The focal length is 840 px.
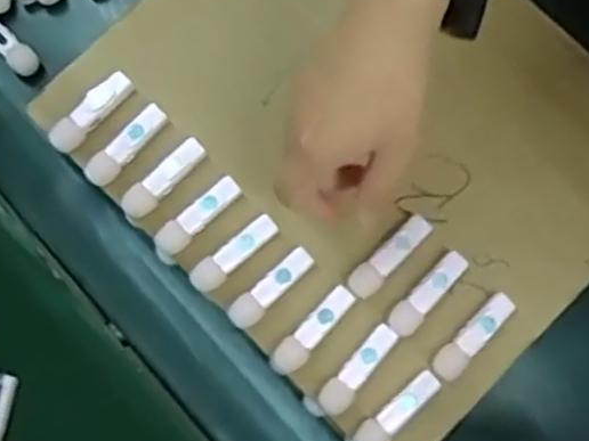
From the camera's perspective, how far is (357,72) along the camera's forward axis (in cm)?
42.9

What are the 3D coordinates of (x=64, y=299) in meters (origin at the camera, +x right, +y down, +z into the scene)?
(-0.165, 0.057, 0.610)

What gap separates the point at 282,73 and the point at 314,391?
21.3 centimetres

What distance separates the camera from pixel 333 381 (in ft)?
1.726

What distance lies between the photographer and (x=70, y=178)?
0.605 m

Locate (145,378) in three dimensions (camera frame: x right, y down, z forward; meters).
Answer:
(-0.106, 0.113, 0.601)

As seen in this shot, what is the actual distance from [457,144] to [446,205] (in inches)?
1.65

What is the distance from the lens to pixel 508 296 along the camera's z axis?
53.7 centimetres

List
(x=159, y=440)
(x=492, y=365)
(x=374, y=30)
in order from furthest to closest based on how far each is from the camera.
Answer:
(x=159, y=440) > (x=492, y=365) > (x=374, y=30)

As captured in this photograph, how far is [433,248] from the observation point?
551mm

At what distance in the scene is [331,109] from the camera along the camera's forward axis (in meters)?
0.435

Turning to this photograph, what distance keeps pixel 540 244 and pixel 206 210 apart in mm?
222

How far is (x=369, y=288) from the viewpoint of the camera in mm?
536

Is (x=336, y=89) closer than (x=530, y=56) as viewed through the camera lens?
Yes

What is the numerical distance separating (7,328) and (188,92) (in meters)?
0.215

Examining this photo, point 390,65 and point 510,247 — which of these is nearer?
point 390,65

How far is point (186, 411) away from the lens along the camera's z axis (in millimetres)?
597

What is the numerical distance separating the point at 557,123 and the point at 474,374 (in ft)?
0.586

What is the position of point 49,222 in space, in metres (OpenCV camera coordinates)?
(-0.175, 0.002, 0.608)

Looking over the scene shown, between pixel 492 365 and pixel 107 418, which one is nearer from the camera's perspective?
pixel 492 365

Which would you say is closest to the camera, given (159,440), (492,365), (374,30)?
(374,30)

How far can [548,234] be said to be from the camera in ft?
1.814

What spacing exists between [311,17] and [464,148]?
0.137m
